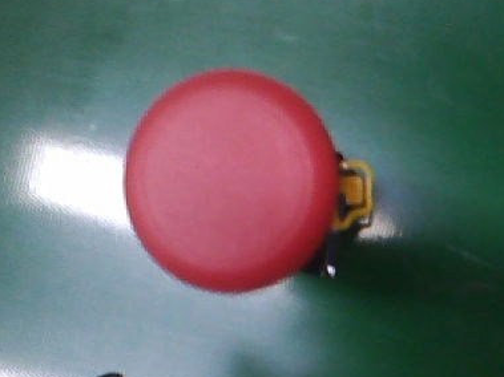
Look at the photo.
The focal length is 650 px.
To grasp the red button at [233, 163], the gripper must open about 2.9 cm.
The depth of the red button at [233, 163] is 8.7 cm.
